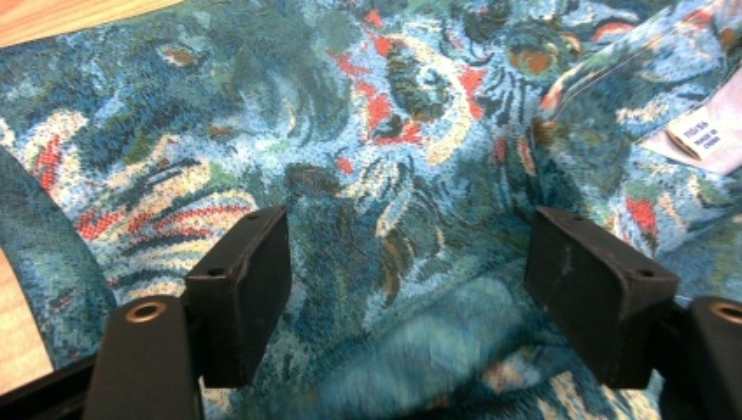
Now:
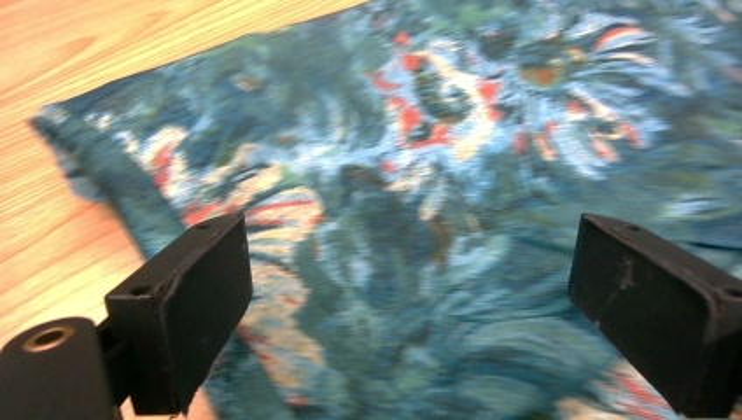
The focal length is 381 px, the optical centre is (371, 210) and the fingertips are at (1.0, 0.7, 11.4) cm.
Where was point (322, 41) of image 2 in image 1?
[279, 12]
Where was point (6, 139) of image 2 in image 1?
out of view
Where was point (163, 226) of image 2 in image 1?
[45, 242]
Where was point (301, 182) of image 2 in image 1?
[236, 184]
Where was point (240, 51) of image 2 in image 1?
[173, 17]
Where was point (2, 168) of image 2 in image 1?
out of view
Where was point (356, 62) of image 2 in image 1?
[318, 39]
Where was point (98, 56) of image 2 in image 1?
out of view
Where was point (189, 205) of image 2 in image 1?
[86, 214]
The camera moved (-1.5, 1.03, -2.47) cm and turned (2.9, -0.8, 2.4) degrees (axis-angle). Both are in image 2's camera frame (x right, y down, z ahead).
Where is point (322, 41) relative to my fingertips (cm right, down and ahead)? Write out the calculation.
In image 1: (279, 12)
Lens distortion: small
With the camera's turn undone = (279, 12) rotated by (-2.9, 0.8, -2.4) degrees = (279, 40)
Shift in x = 279 - 322 = -43 px
Pixels from centre = 279 - 371 = -92 px
Depth = (focal length * move right - pixels from centre * move ahead) / shift = (381 * (-1.5) - (-92) * (-2.47)) / (-43) = (-571.5 - 227.24) / (-43) = -798.74 / (-43) = 18.6 cm
Right of the camera = (x - centre x) * depth / focal length = (322 - 371) * 18.6 / 381 = -2.4 cm
Down from the camera = (y - centre y) * depth / focal length = (41 - 210) * 18.6 / 381 = -8.3 cm
From the fingertips = (right, down, depth) - fingertips = (-2.4, -8.3, 18.6) - (1.0, 0.7, 11.4) = (-3.4, -9.0, 7.2) cm
If I closed now, would that point be between the fingertips? no
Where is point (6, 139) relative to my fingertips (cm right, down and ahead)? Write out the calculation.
In image 1: out of view, so can't triangulate
Estimated depth ~ 15.6 cm
Right of the camera ~ -15.1 cm
Down from the camera ~ -3.0 cm
From the fingertips = (right, down, depth) - fingertips = (-15.1, -3.0, 15.6) - (1.0, 0.7, 11.4) = (-16.1, -3.7, 4.2) cm
If I closed now, would that point be between the fingertips? no
